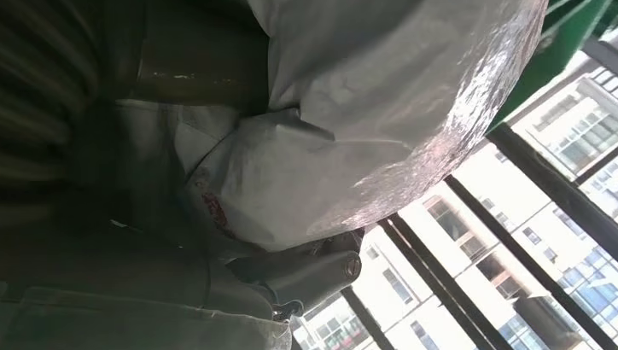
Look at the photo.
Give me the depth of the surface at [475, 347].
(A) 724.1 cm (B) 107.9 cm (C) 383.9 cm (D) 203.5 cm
(D)
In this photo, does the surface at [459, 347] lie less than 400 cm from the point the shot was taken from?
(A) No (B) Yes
(B)
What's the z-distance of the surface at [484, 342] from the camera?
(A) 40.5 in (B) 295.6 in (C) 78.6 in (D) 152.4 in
(C)
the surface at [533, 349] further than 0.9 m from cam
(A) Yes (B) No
(A)
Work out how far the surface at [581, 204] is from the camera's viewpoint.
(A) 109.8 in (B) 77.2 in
(B)
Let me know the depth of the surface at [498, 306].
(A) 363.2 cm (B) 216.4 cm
(B)
